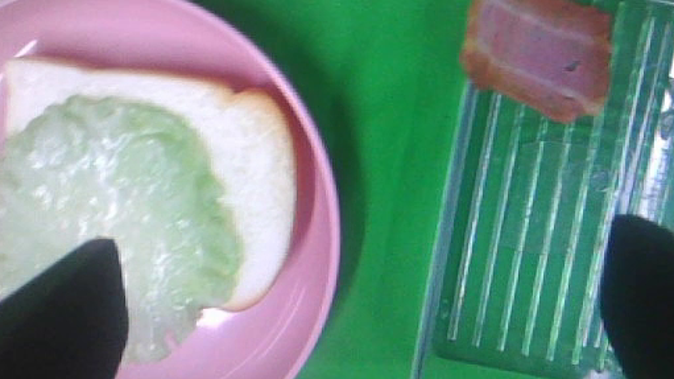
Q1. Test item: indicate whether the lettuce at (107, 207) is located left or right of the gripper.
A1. The lettuce at (107, 207)? left.

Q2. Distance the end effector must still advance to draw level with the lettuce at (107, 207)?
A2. I'd say 15.0 cm.

